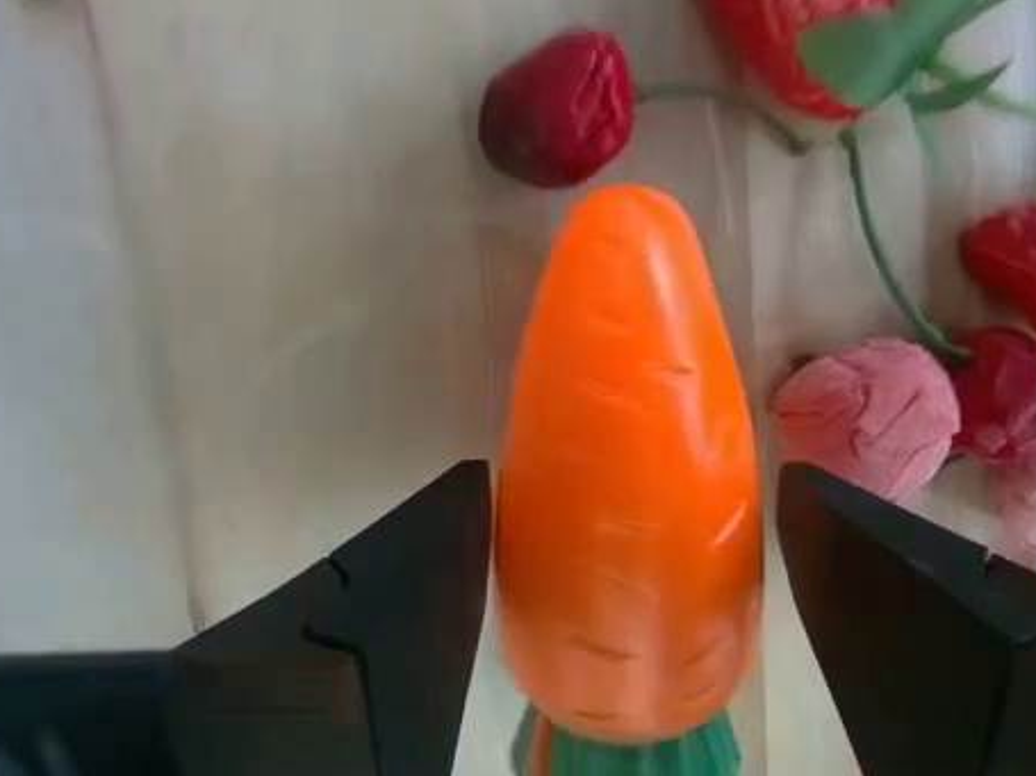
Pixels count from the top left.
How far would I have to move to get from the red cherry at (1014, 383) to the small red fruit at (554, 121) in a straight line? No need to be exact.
3 inches

